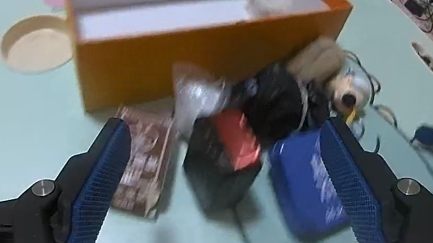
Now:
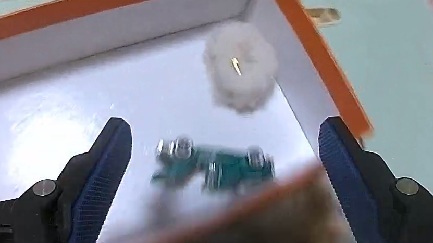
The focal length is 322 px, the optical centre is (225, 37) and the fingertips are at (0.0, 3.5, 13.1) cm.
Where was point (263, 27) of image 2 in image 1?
out of view
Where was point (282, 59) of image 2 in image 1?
[293, 2]
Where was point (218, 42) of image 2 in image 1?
out of view
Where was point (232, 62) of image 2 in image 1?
out of view
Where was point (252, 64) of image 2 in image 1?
[275, 1]
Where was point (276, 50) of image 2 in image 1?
out of view
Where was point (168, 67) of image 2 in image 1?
[219, 9]
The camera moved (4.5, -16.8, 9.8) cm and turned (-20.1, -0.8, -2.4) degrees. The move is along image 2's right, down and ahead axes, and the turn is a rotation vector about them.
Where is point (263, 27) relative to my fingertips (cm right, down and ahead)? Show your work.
Match in image 1: out of view, so can't triangulate
Depth by eye ≈ 22.3 cm
Right of the camera = (x - centre x) · depth / focal length = (263 - 225) · 22.3 / 322 = 2.6 cm
Down from the camera = (y - centre y) · depth / focal length = (27 - 37) · 22.3 / 322 = -0.7 cm
Offset = (right, down, depth) - fingertips = (2.6, -0.7, 22.3) - (0.0, 3.5, 13.1) = (2.6, -4.2, 9.2) cm
Between the fingers? no
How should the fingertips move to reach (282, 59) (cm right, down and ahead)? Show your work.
Match in image 1: (293, 2)
Lens distortion: small
Corrected for the turn = (293, 2) rotated by (20.1, 0.8, 2.4) degrees = (309, -119)
Shift in y = -119 - 59 = -178 px
Pixels from centre = -119 - 37 = -156 px
Depth = (focal length · move down - pixels from centre · move ahead) / shift = (322 · (-16.8) - (-156) · 9.8) / (-178) = (-5409.6 - (-1528.8)) / (-178) = -3880.8 / (-178) = 21.8 cm
Right of the camera = (x - centre x) · depth / focal length = (282 - 225) · 21.8 / 322 = 3.9 cm
Down from the camera = (y - centre y) · depth / focal length = (59 - 37) · 21.8 / 322 = 1.5 cm
Offset = (right, down, depth) - fingertips = (3.9, 1.5, 21.8) - (0.0, 3.5, 13.1) = (3.9, -2.0, 8.7) cm
Between the fingers? no
